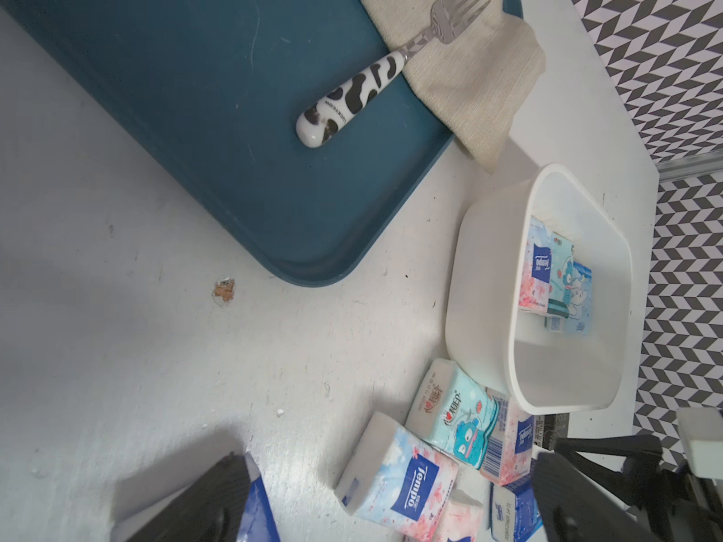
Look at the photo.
Operator: I want to know how far the surface at (55, 17) is from the camera. Use cm.
Robot: Approximately 11.4 centimeters
Operator: Tell me how far it is between the surface at (590, 269) and the surface at (132, 57). Use cm.
Robot: Approximately 42.0 centimeters
Operator: From this vantage point, how far off is the surface at (132, 57) in cm?
Robot: Approximately 12.6 centimeters
Operator: Compared with the surface at (42, 521), is the surface at (304, 409) farther from the camera?
Robot: Yes
Operator: distance from camera to the surface at (167, 135) in cm?
Robot: Approximately 13.2 centimeters
Operator: So which is further, the surface at (34, 300) or the surface at (590, 269)?
Robot: The surface at (590, 269)
